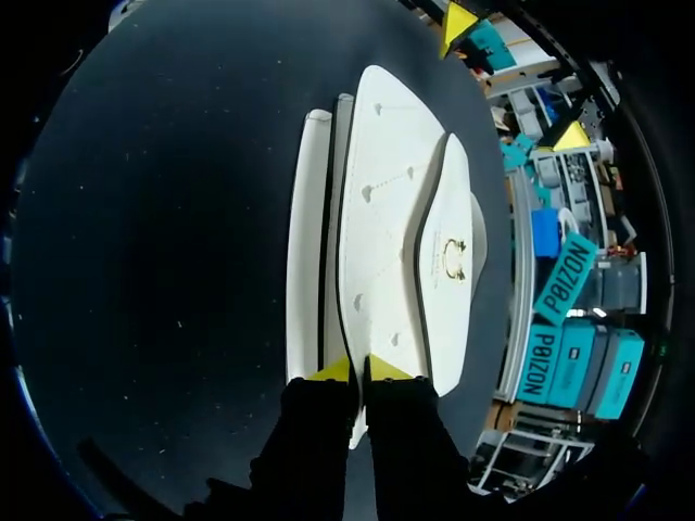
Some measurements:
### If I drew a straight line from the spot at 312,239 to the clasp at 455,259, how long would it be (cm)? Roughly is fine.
Around 9 centimeters, point to point.

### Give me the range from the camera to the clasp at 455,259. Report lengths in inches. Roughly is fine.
Approximately 6 inches.

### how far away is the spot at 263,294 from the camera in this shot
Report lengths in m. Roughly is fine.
Approximately 0.12 meters.

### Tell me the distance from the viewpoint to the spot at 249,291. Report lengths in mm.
Somewhere near 113 millimeters.

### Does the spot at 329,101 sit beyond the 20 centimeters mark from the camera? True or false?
false

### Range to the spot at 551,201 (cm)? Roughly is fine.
I'd estimate 132 centimeters.

